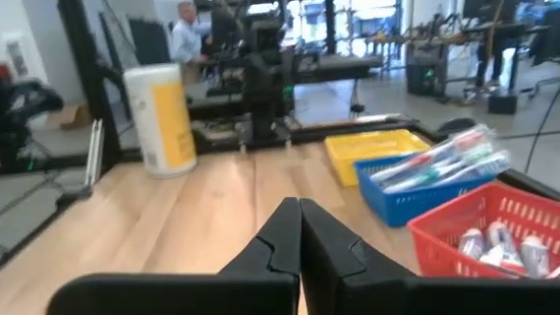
depth of the spot at (x=3, y=59): 4405 millimeters.
the spot at (x=399, y=245) depth from viewpoint: 380 millimeters.
depth of the spot at (x=6, y=66): 4432 millimeters.
distance camera to the spot at (x=90, y=199): 576 millimeters.
distance camera to the spot at (x=508, y=112): 3763 millimeters.
far object the spot at (x=281, y=130) vs the spot at (x=156, y=248): The spot at (x=281, y=130).
